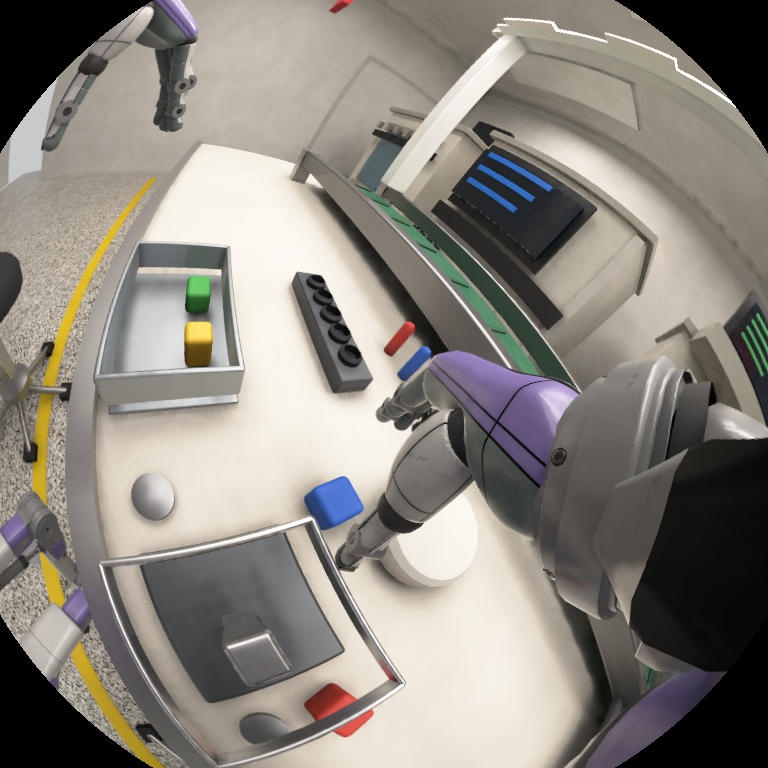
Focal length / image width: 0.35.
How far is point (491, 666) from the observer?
0.597 feet

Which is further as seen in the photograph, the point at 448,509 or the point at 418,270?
the point at 418,270

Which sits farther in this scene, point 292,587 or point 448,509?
point 448,509

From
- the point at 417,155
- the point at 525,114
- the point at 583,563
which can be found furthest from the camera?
the point at 525,114

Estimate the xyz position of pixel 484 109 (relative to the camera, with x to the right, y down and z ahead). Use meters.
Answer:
(1.549, -4.231, 2.395)

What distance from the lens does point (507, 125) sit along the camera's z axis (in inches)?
88.58

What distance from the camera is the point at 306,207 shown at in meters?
0.679

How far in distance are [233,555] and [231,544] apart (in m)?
0.099

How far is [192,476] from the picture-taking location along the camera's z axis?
18.2cm

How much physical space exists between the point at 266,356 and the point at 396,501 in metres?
0.263

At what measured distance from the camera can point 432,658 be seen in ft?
0.568

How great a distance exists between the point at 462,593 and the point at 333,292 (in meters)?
0.502

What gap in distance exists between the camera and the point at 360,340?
42.0cm

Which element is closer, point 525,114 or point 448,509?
point 448,509

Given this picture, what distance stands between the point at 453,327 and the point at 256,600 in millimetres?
395

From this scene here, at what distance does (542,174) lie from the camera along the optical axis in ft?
3.360

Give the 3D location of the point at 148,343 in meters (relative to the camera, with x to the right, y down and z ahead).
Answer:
(-0.254, -0.044, 0.211)

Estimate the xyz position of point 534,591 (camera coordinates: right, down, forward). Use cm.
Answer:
(23.7, 32.6, 28.9)

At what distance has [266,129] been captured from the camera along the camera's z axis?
80.04 inches

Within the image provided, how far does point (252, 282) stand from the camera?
1.191 feet

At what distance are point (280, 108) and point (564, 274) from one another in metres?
3.586

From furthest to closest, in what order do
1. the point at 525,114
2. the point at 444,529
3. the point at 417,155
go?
the point at 525,114
the point at 417,155
the point at 444,529

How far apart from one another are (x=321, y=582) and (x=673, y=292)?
3.227m
